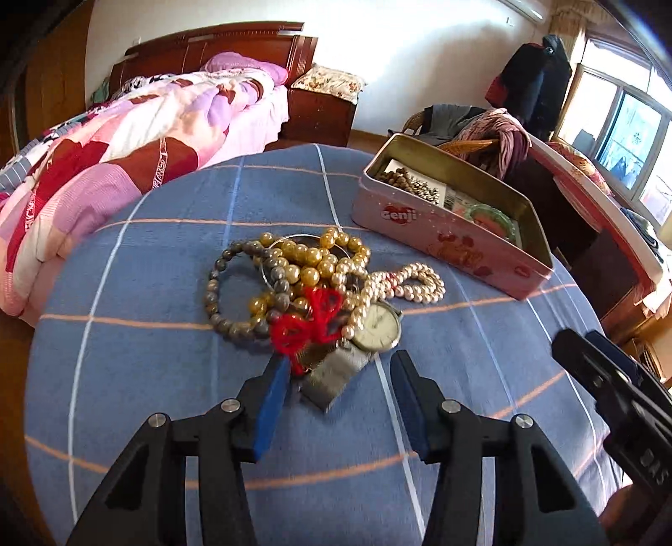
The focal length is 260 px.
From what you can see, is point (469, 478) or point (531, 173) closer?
point (469, 478)

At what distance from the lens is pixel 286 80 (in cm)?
142.7

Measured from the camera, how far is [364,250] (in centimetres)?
19.1

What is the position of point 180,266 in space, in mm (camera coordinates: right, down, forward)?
(-107, -16, 151)

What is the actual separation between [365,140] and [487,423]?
247.4 cm

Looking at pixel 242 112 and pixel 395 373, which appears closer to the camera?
pixel 395 373

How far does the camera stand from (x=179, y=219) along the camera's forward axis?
6.83 inches

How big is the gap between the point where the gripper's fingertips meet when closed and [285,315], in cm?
3.5

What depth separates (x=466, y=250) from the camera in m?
0.199

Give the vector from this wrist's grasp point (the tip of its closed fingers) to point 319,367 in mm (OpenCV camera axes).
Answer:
(-9, 0, -16)

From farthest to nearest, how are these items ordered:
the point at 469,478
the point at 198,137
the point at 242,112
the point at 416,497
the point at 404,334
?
the point at 242,112
the point at 198,137
the point at 404,334
the point at 416,497
the point at 469,478

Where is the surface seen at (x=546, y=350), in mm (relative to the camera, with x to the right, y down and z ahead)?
(189, 55, 175)

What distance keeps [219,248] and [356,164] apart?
0.683 ft

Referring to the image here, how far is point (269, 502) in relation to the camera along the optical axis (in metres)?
0.085

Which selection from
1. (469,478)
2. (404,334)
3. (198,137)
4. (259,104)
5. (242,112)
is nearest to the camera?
(469,478)

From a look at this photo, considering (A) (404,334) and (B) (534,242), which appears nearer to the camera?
(A) (404,334)

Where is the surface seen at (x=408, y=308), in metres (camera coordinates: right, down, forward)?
(0.048, 0.013, 0.174)

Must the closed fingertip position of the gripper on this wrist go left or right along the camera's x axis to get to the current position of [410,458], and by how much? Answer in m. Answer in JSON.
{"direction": "right", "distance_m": 0.037}

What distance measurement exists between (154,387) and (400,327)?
14.4 cm

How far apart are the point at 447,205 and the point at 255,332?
0.843 ft

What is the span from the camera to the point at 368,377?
0.138 metres

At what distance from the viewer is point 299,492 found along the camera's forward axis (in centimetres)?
9.1

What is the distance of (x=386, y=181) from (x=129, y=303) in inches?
9.70

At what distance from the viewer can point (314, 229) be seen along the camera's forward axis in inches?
8.15

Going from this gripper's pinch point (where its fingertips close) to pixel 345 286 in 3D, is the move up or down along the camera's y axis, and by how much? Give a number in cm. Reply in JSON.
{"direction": "up", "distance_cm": 3.7}

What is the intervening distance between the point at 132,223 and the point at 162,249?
0.159ft

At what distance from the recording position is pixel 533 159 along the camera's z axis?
1.033 m
